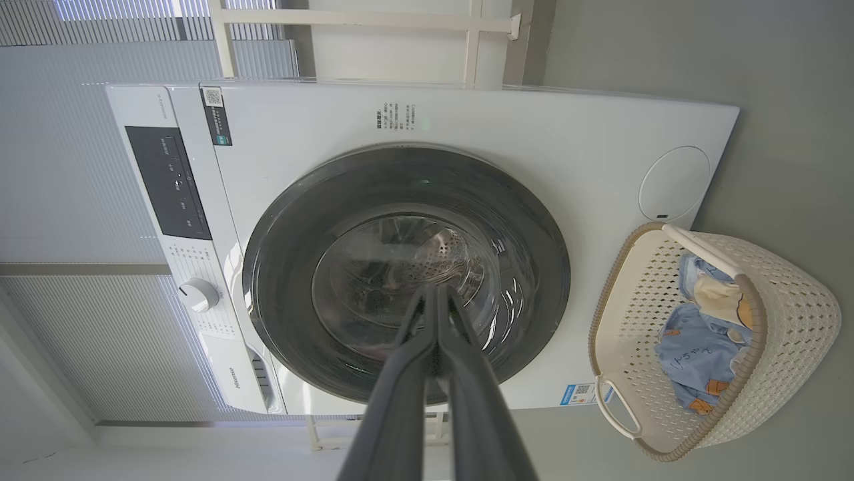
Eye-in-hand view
<question>What's the distance from my viewpoint to the knob at (197, 292)?
a: 85.1 inches b: 40.1 inches c: 18.9 inches</question>
<answer>c</answer>
<question>Can the hand, opened 2.6 inches, get around the knob at (197, 292)?
a: Yes b: No</question>
<answer>a</answer>
